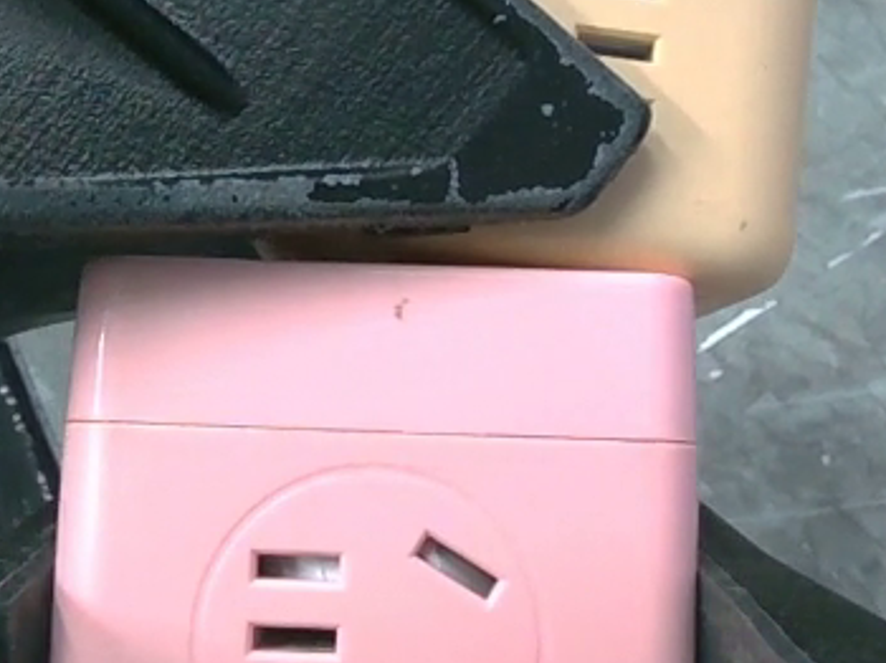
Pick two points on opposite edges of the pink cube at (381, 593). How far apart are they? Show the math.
Actual size ≈ 5.8 cm
Endpoints: (55, 583), (693, 604)
Size in the image = √((693 − 55)² + (604 − 583)²) = 638 px
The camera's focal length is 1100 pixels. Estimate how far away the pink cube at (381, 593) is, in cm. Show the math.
Distance = focal length × actual size ÷ size in the image = 1100 × 5.8 ÷ 638 = 10.0 cm
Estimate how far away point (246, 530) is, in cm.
10.0
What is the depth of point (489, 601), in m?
0.099
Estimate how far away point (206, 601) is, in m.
0.099
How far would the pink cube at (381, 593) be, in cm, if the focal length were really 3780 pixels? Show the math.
Distance = focal length × actual size ÷ size in the image = 3780 × 5.8 ÷ 638 = 34.4 cm
